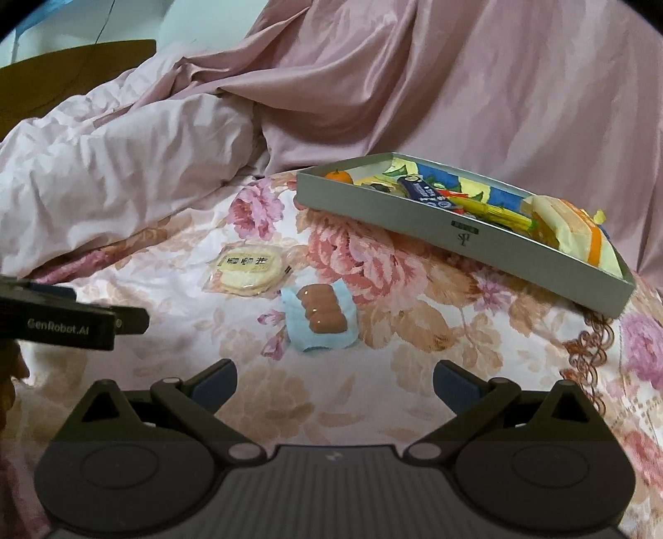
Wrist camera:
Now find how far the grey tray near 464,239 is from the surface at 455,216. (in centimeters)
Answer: 2.1 centimetres or so.
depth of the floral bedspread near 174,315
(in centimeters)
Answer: I'd say 25.6 centimetres.
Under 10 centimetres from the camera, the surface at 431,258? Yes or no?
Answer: No
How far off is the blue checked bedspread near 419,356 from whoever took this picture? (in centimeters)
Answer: I can't see the blue checked bedspread here.
